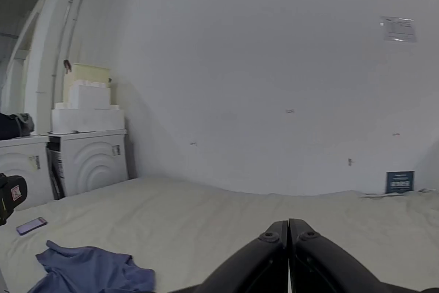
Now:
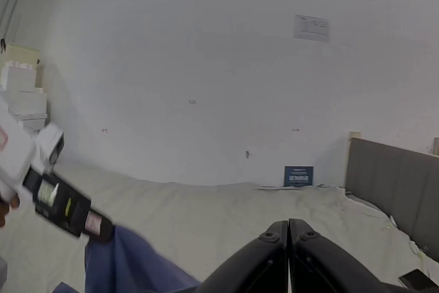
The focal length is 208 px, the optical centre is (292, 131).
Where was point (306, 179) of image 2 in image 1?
[407, 184]
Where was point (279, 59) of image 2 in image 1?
[374, 63]
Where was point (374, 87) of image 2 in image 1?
out of view
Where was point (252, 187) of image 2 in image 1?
[356, 195]
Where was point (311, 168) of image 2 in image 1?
[411, 173]
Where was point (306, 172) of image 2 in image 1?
[407, 177]
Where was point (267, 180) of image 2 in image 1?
[370, 187]
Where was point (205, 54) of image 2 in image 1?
[298, 63]
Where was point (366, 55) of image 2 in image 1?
out of view
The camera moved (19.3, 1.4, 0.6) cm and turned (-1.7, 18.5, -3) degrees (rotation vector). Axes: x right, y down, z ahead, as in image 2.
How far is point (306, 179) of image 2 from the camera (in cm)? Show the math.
Same point in image 1: (407, 184)
Lens distortion: too large to triangulate
Depth by eye ≈ 125.1 cm
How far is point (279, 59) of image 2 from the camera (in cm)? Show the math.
Same point in image 1: (374, 63)
Lens distortion: too large to triangulate
Depth by eye ≈ 117.4 cm
